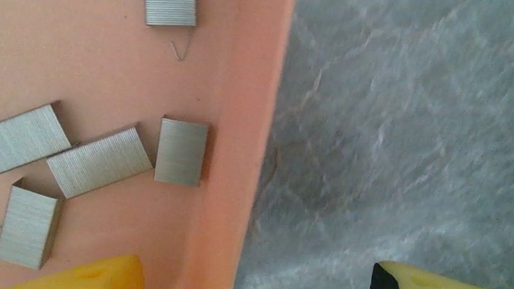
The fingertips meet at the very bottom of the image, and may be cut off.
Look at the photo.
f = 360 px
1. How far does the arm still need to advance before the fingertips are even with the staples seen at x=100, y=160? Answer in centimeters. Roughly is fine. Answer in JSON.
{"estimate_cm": 2}
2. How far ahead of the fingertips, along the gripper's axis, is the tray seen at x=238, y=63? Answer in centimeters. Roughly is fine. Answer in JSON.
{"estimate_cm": 3}
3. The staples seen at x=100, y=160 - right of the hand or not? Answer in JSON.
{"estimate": false}
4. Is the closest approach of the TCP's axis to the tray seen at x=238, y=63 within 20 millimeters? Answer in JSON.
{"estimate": false}
